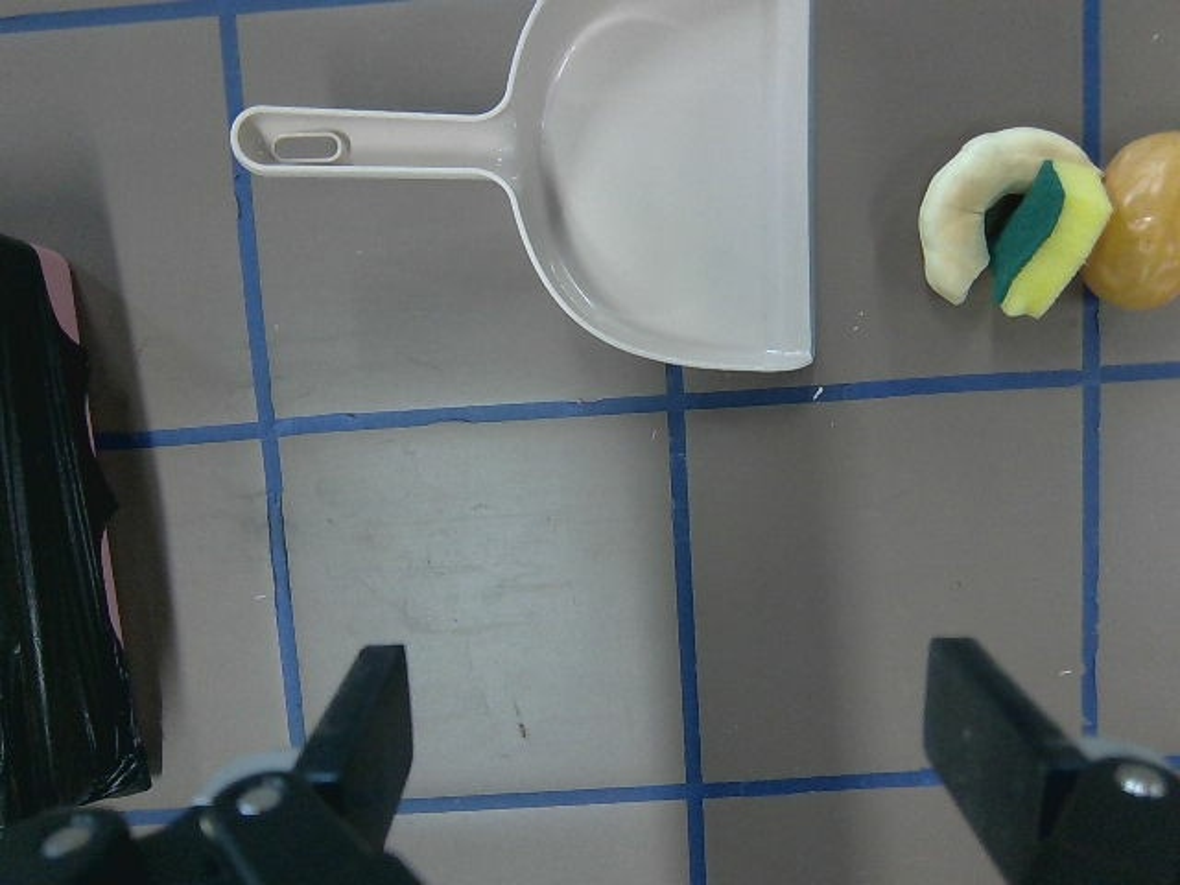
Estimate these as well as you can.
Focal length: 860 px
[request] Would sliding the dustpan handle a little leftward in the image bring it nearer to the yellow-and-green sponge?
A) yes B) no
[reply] B
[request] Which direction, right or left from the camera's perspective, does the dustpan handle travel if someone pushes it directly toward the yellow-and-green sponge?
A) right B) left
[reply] A
